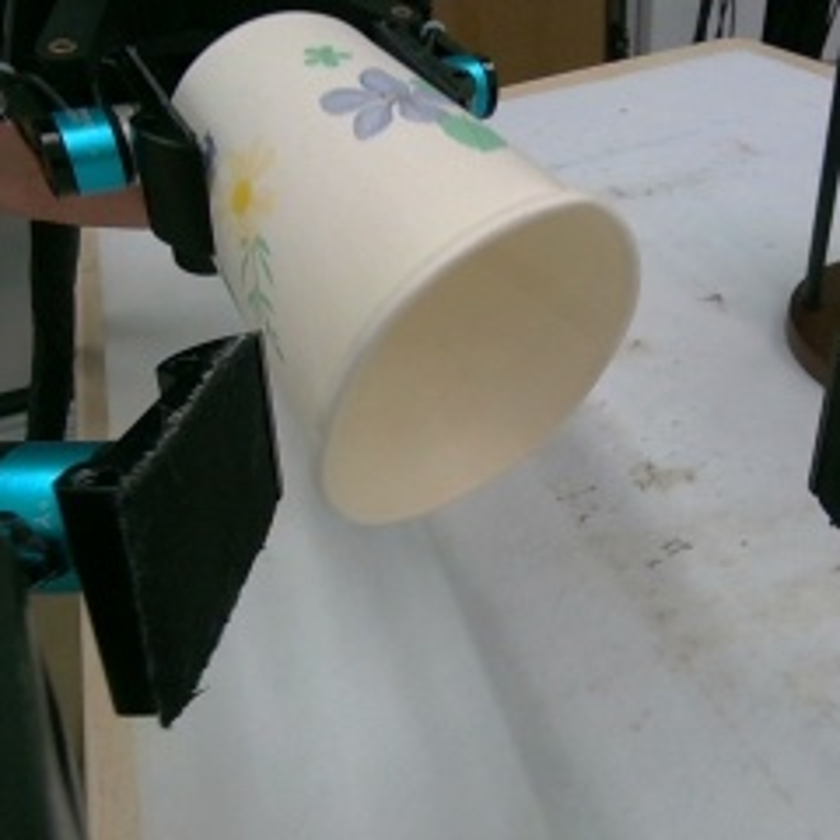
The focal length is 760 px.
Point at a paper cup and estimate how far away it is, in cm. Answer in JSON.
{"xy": [432, 271], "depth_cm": 10.8}
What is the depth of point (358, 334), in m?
0.110
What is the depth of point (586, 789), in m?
0.181
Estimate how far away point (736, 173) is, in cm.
43.7
